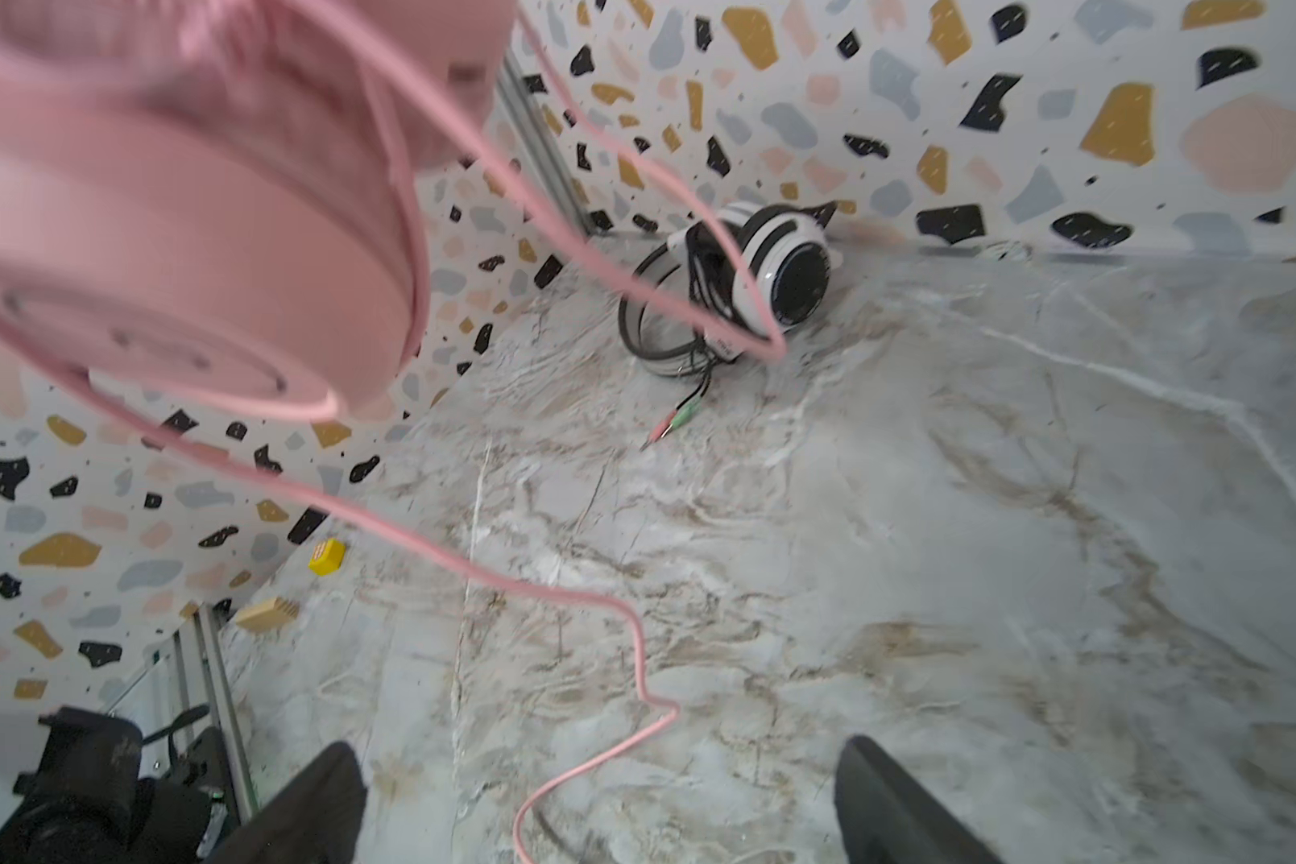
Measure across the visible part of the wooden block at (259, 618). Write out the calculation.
Real span ≈ 6.9 cm
Endpoints: (237, 626), (298, 605)
Span in the image = sqrt((298 - 237)^2 + (626 - 605)^2) = 65 px
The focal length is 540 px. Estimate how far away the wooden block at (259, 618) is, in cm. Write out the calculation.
Distance from the camera = focal length * real span / span in the image = 540 * 6.9 / 65 = 57.3 cm
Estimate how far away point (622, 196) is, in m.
0.771
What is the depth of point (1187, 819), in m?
0.224
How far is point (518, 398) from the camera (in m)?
0.649
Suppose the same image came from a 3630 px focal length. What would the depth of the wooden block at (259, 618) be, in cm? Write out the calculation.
Distance from the camera = focal length * real span / span in the image = 3630 * 6.9 / 65 = 385.3 cm
